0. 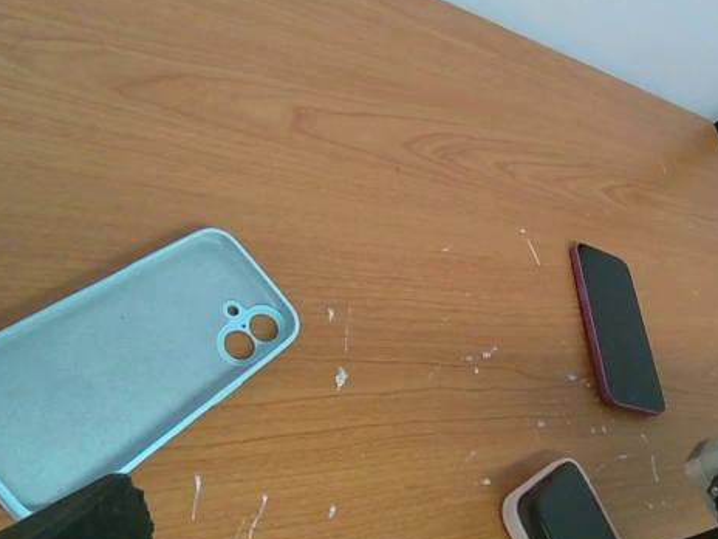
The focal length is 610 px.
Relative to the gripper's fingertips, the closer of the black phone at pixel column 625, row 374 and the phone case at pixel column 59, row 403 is the phone case.
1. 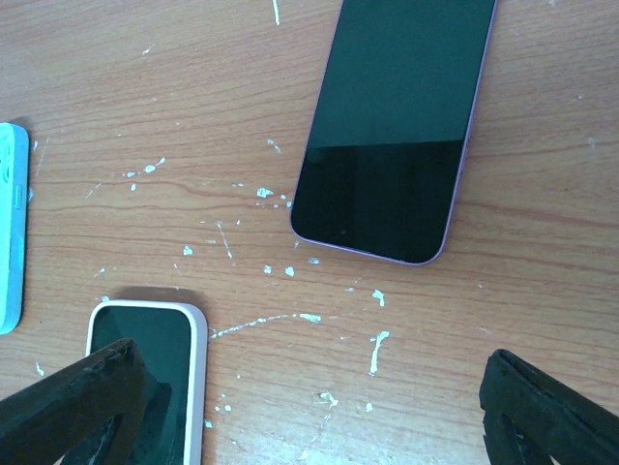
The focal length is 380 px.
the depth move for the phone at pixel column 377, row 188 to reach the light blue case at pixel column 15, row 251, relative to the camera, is farther
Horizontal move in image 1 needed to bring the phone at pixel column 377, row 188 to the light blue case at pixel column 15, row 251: left.
